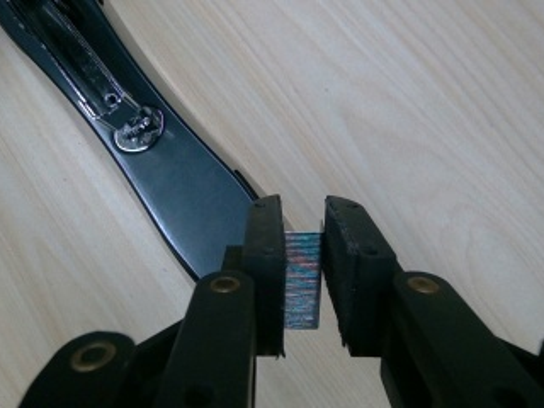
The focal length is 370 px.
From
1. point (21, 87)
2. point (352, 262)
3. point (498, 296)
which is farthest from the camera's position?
point (21, 87)

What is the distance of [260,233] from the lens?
8.6cm

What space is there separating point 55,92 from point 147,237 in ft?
0.33

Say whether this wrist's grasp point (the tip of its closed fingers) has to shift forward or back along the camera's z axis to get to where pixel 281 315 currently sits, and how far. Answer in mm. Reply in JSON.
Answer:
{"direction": "back", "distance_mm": 33}

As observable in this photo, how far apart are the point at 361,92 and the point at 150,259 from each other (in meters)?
0.14

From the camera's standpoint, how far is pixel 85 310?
194 millimetres

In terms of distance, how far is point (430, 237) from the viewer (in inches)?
7.42

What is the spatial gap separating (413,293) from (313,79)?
156 mm

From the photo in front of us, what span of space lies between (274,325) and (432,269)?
0.13 meters

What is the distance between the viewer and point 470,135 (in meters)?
0.19

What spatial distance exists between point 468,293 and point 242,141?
0.14 meters

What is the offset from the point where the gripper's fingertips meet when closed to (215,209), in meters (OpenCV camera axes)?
(-0.036, -0.006, 0.067)

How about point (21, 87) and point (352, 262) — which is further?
point (21, 87)

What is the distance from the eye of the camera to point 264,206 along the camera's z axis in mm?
103

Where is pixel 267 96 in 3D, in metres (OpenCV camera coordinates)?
(-0.002, -0.059, 0.202)

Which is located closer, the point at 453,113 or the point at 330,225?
the point at 330,225

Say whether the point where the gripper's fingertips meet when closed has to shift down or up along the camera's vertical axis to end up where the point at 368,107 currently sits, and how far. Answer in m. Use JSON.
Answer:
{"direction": "up", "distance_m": 0.060}

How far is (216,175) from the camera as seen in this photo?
18.2 centimetres

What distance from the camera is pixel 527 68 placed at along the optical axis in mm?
194

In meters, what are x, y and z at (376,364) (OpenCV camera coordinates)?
(0.052, 0.080, 0.183)

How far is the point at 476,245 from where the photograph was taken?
187 mm

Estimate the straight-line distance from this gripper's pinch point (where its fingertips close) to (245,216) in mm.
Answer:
69

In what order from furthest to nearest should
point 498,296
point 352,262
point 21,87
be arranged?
1. point 21,87
2. point 498,296
3. point 352,262

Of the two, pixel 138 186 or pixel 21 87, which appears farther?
pixel 21 87

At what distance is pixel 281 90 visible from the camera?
20.1 centimetres

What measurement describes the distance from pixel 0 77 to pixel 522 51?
292mm

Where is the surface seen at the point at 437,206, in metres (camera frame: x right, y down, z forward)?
(0.085, 0.001, 0.190)
